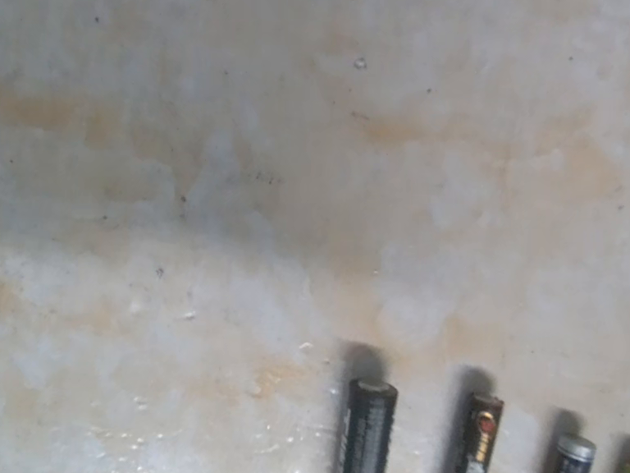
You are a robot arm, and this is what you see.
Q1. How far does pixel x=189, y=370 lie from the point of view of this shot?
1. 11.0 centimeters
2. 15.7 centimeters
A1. 2.

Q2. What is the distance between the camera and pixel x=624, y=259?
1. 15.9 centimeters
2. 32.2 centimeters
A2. 1.

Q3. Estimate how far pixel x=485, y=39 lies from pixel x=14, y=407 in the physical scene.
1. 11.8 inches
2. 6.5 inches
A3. 2.

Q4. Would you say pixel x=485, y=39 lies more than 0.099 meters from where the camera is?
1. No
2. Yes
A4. 2.

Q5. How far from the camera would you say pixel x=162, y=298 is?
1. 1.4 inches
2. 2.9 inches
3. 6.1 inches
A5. 3.

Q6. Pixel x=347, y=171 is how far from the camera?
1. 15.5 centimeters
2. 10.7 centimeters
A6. 1.

